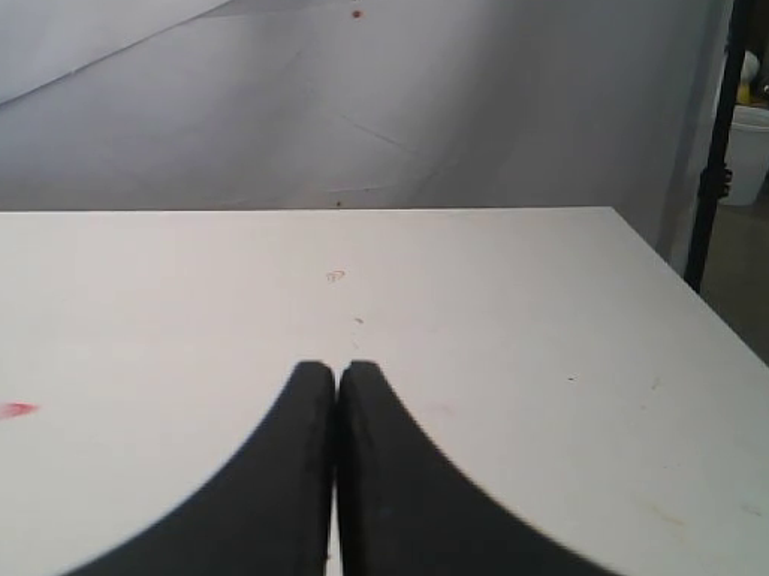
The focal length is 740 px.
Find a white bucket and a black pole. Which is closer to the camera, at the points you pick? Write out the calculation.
White bucket: at (757, 127), depth: about 261.8 cm
Black pole: at (714, 180), depth: about 95.5 cm
Compare the depths: 95.5 < 261.8
Closer to the camera: black pole
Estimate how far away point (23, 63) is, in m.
0.91
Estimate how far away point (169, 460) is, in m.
0.40
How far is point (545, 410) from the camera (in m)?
0.45
